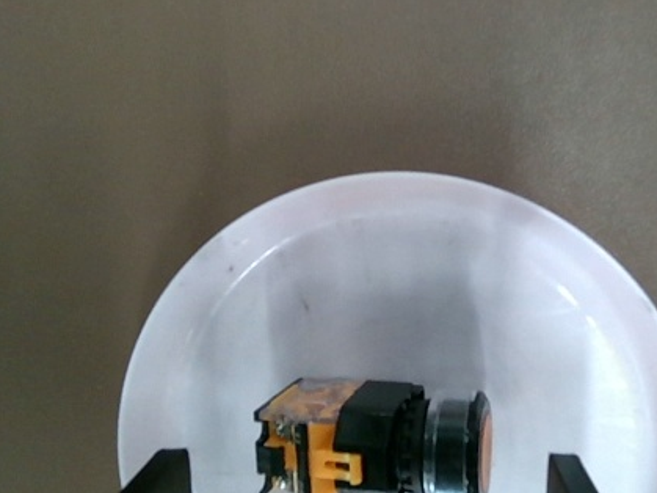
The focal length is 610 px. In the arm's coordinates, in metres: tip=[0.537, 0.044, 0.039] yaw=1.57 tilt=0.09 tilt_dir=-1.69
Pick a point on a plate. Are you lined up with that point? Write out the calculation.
Plate: pixel (439, 283)
Where the gripper would land: (377, 459)
Error right in the image ≈ 0.016 m
Error up in the image ≈ 0.044 m
Image right, in the arm's axes = (cos(yaw), sin(yaw)) = (cos(1.57), sin(1.57)) = (0.001, 1.000)
Image up, in the arm's axes = (-sin(yaw), cos(yaw)) = (-1.000, 0.001)
Move = error right × image right + error up × image up = 0.016 × (0.001, 1.000) + 0.044 × (-1.000, 0.001) = (-0.044, 0.016) m
Target = tip + move = (0.537, 0.044) + (-0.044, 0.016) = (0.493, 0.060) m
Length of the move = √((-0.044)² + 0.016²) = 0.047 m
Lined up (within 0.02 m)? 0.047 ≥ 0.02, so no
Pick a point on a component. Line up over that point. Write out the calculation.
Component: pixel (339, 440)
Where the gripper would land: (377, 459)
Error right in the image ≈ -0.012 m
Error up in the image ≈ 0.004 m
Image right, in the arm's axes = (cos(yaw), sin(yaw)) = (cos(1.57), sin(1.57)) = (0.001, 1.000)
Image up, in the arm's axes = (-sin(yaw), cos(yaw)) = (-1.000, 0.001)
Move = error right × image right + error up × image up = -0.012 × (0.001, 1.000) + 0.004 × (-1.000, 0.001) = (-0.004, -0.012) m
Target = tip + move = (0.537, 0.044) + (-0.004, -0.012) = (0.533, 0.032) m
Length of the move = √((-0.004)² + (-0.012)²) = 0.013 m
Lined up already (within 0.02 m)? 0.013 < 0.02, so yes
